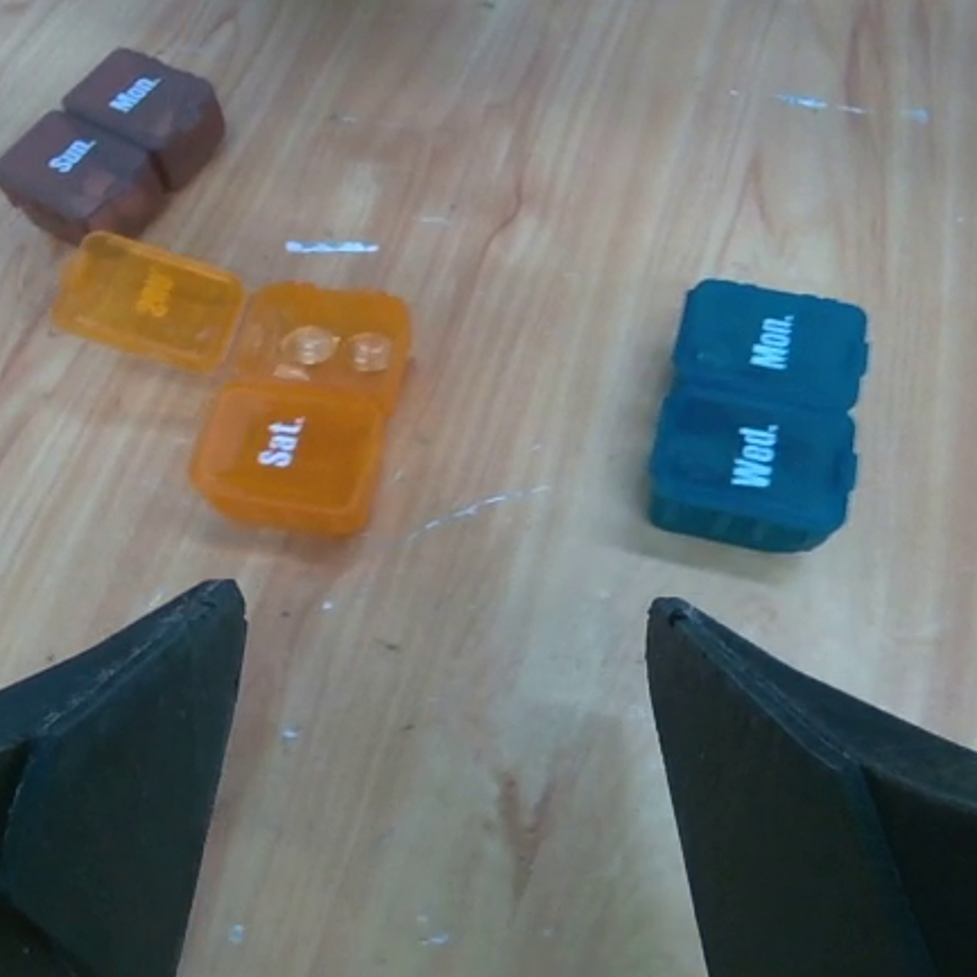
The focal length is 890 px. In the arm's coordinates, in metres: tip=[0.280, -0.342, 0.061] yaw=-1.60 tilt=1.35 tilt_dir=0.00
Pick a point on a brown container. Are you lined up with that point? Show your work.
Brown container: pixel (139, 98)
Spot straight below the gripper: (460, 681)
Gap right in the image: about -0.089 m
Gap up in the image: about 0.156 m
Image right, in the arm's axes = (cos(yaw), sin(yaw)) = (cos(-1.60), sin(-1.60)) = (-0.029, -1.000)
Image up, in the arm's axes = (-sin(yaw), cos(yaw)) = (1.000, -0.029)
Move = gap right * image right + gap up * image up = -0.089 * (-0.029, -1.000) + 0.156 * (1.000, -0.029) = (0.159, 0.084) m
New position = tip + move = (0.280, -0.342) + (0.159, 0.084) = (0.439, -0.258) m
Length of the move = sqrt(0.159^2 + 0.084^2) = 0.180 m
Lined up (within 0.02 m)? 0.180 >= 0.02, so no
